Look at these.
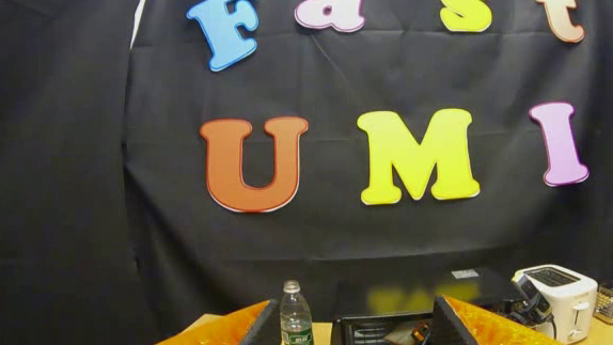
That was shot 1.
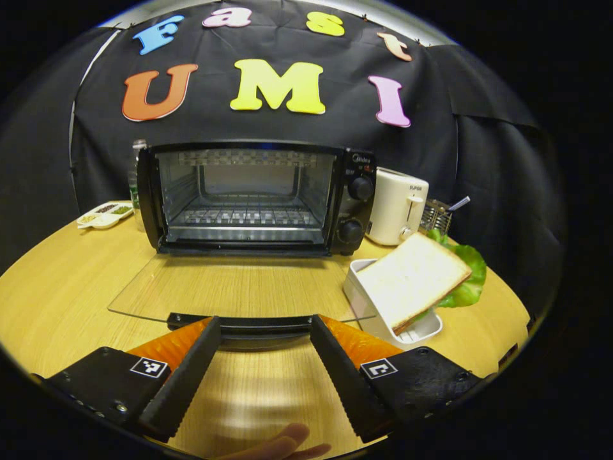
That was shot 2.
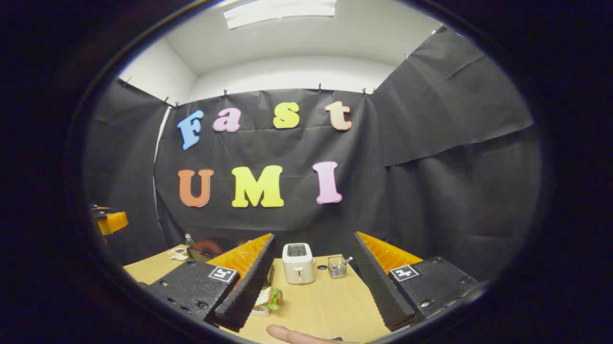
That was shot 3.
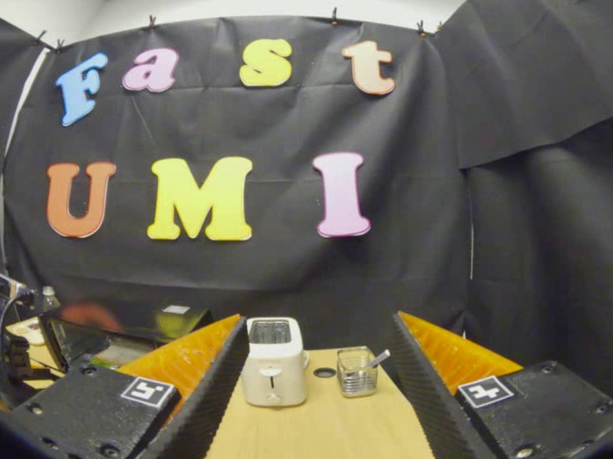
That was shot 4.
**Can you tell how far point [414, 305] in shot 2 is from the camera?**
Relative to the camera, point [414, 305] in shot 2 sits at a depth of 17.5 cm.

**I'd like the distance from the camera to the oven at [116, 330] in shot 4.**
The distance from the camera to the oven at [116, 330] in shot 4 is 45.2 cm.

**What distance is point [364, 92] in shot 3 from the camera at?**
The camera depth at point [364, 92] in shot 3 is 119.9 cm.

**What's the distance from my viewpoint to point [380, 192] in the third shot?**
The camera sees point [380, 192] in the third shot at a depth of 104.6 cm.

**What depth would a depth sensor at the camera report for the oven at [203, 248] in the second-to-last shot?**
The oven at [203, 248] in the second-to-last shot sits 51.9 cm from the camera.

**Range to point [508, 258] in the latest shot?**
Point [508, 258] in the latest shot lies at roughly 73.7 cm from the camera.

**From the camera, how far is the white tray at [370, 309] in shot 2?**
The estimated depth of the white tray at [370, 309] in shot 2 from the camera is 19.4 cm.

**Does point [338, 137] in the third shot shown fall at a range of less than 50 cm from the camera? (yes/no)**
no

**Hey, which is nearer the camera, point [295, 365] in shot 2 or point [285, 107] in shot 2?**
Comparing point [295, 365] in shot 2 and point [285, 107] in shot 2, the smaller distance from the camera belongs to point [295, 365] in shot 2.

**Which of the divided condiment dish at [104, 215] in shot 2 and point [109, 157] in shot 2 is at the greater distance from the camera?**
From the camera's viewpoint, the farther of the divided condiment dish at [104, 215] in shot 2 and point [109, 157] in shot 2 is point [109, 157] in shot 2.

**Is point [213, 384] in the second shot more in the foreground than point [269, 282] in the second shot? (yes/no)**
yes

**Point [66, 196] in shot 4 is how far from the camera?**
From the lens, point [66, 196] in shot 4 is about 84.9 cm away.

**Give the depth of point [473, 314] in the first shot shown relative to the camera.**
The z-distance from the camera to point [473, 314] in the first shot shown is 11.6 cm.

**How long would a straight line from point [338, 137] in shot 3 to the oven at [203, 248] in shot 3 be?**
The distance from point [338, 137] in shot 3 to the oven at [203, 248] in shot 3 is 119.0 cm.

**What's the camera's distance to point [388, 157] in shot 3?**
The distance between the lens and point [388, 157] in shot 3 is 102.9 cm.

